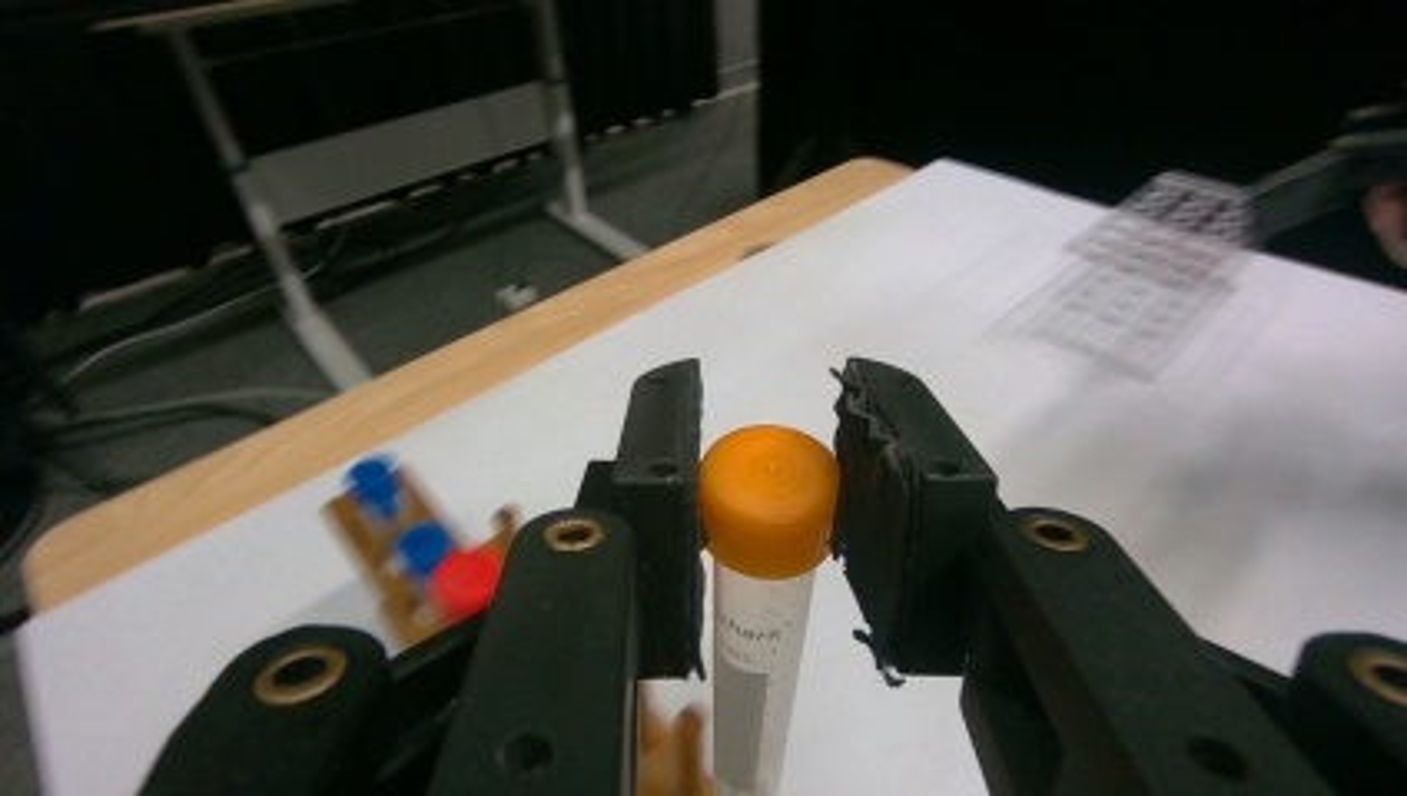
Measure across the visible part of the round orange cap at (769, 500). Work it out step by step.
Physical size ≈ 2.1 cm
Edges: (769, 426), (769, 578)
Apparent size = 578 − 426 = 152 px
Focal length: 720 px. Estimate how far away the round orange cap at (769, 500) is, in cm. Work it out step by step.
Distance = focal length × physical size / apparent size = 720 × 2.1 / 152 = 9.9 cm
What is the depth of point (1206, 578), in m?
0.348
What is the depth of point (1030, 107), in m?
1.146
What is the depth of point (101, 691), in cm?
32.3
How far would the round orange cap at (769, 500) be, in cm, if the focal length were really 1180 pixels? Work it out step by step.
Distance = focal length × physical size / apparent size = 1180 × 2.1 / 152 = 16.3 cm
